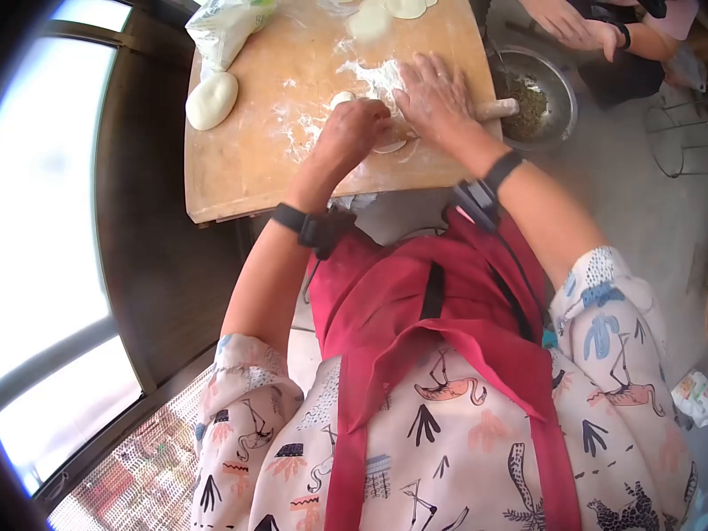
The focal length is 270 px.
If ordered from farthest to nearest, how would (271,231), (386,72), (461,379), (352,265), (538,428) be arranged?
(352,265)
(386,72)
(271,231)
(461,379)
(538,428)

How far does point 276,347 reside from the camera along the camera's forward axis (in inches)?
11.55

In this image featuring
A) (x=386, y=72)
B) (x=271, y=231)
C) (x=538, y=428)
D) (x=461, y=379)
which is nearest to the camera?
(x=538, y=428)

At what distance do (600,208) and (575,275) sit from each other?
1.80m

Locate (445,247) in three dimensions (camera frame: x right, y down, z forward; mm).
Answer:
(162, -32, 461)

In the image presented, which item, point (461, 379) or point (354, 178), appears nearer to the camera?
point (461, 379)

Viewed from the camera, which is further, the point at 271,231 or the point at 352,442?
the point at 271,231

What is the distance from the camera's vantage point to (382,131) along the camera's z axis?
0.35 m

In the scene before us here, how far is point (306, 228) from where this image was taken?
0.918 ft

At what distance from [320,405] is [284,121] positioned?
0.43 m

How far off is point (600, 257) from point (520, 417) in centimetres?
15.1

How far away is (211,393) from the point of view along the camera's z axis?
0.20 m

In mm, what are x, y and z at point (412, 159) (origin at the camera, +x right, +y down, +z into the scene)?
(83, -157, 371)

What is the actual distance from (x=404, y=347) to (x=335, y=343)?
0.635 feet

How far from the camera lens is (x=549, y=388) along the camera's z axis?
161 millimetres

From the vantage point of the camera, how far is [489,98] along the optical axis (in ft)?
1.04

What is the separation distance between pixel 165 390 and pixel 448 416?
75.5 cm

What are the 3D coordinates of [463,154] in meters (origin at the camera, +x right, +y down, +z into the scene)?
(0.123, -0.129, 0.277)

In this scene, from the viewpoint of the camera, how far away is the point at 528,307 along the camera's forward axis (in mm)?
341

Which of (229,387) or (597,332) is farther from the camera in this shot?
(229,387)

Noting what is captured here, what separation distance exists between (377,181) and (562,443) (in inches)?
15.27

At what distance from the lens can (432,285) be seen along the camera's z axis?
1.202 ft

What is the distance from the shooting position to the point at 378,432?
0.17 m
